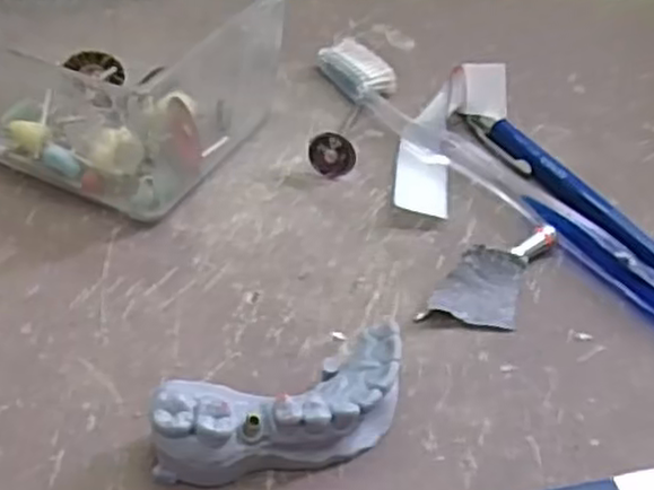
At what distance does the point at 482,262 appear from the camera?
26.4 centimetres

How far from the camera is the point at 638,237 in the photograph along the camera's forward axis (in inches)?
10.84

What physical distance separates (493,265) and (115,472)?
0.437 feet

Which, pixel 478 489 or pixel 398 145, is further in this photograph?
pixel 398 145

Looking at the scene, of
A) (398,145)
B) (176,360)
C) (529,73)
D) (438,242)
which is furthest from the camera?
(529,73)

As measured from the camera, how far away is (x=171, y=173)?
27.8cm

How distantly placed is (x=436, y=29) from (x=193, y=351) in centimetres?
21.5

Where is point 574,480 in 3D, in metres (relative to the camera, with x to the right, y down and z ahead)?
(0.067, 0.064, 0.219)

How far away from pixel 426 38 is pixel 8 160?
0.196 m

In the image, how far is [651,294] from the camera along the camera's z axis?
0.257m

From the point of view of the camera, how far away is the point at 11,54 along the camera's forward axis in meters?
0.299

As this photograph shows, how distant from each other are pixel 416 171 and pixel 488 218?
0.034 metres

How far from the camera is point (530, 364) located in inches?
9.68

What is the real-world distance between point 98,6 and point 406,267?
0.174 metres

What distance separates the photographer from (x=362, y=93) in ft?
1.091

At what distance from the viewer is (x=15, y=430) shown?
0.223 meters

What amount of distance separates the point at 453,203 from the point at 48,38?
0.170 metres

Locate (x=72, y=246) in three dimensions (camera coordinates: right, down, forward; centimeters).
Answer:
(-8.7, 0.1, 27.5)

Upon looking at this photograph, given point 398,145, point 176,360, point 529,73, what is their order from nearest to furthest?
1. point 176,360
2. point 398,145
3. point 529,73

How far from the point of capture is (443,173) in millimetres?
308

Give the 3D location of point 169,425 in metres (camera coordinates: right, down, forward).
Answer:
(-0.040, 0.046, 0.203)

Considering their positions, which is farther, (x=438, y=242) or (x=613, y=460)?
(x=438, y=242)

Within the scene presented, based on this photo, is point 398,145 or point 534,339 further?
point 398,145
